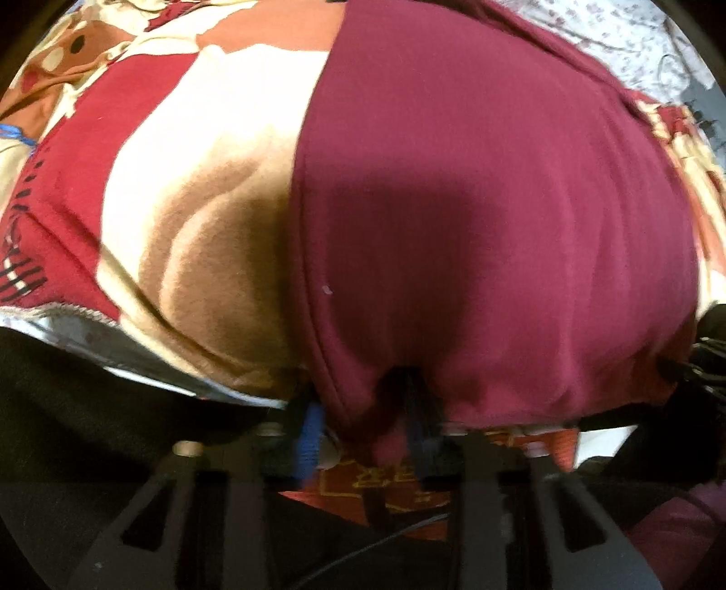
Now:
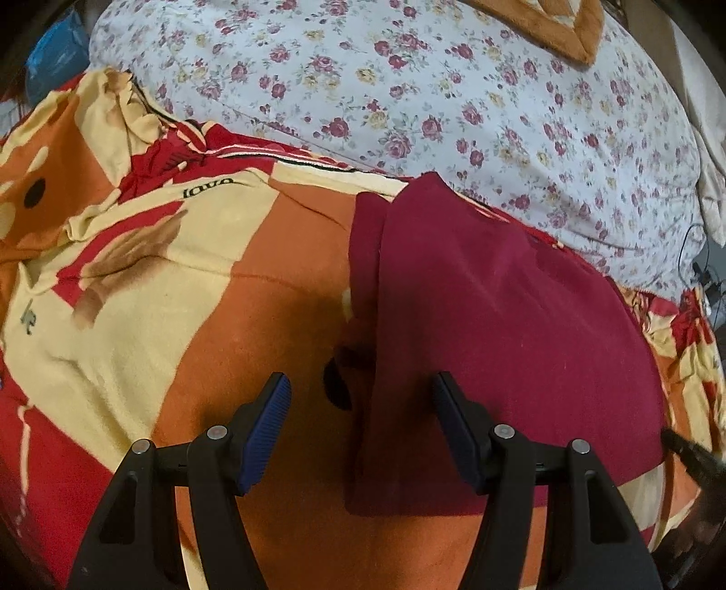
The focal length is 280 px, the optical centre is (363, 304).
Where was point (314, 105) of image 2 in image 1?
out of view
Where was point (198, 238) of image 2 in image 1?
[229, 0]
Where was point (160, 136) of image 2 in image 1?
[168, 5]
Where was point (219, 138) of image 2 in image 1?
out of view
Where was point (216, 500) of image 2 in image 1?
on the gripper
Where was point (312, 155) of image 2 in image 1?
out of view
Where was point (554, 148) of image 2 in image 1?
out of view
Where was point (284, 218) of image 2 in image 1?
out of view
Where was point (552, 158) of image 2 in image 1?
out of view
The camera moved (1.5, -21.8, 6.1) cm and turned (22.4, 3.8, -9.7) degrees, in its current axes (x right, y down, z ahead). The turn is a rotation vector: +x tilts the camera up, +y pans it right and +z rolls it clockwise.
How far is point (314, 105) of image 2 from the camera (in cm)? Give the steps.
In image 1: out of view, so can't triangulate
Depth ~ 27.0 cm
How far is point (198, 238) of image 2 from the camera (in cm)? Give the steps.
In image 1: (229, 0)
Lens distortion: too large to triangulate
Depth ~ 16.7 cm
